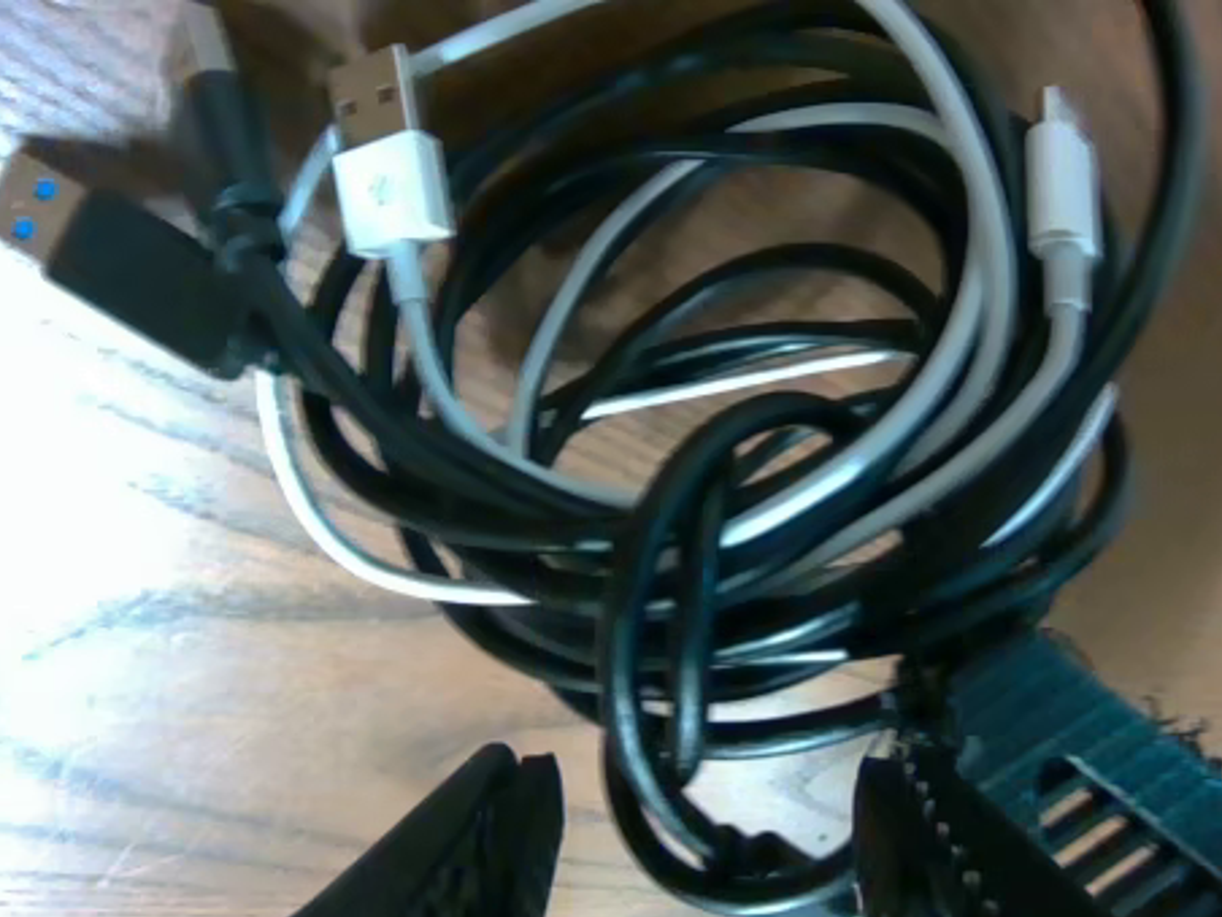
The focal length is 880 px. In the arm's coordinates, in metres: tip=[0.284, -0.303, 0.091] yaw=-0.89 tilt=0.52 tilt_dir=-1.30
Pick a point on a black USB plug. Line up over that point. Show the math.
Black USB plug: pixel (117, 255)
Going straight down, the gripper lands at: (664, 735)
Gap right in the image ≈ -0.043 m
Gap up in the image ≈ 0.040 m
Image right, in the arm's axes = (cos(yaw), sin(yaw)) = (cos(-0.89), sin(-0.89)) = (0.629, -0.777)
Image up, in the arm's axes = (-sin(yaw), cos(yaw)) = (0.777, 0.629)
Move = gap right × image right + gap up × image up = -0.043 × (0.629, -0.777) + 0.040 × (0.777, 0.629) = (0.004, 0.059) m
New position = tip + move = (0.284, -0.303) + (0.004, 0.059) = (0.288, -0.244) m
Distance to move = √(0.004² + 0.059²) = 0.059 m
Lined up already (within 0.02 m)? 0.059 ≥ 0.02, so no
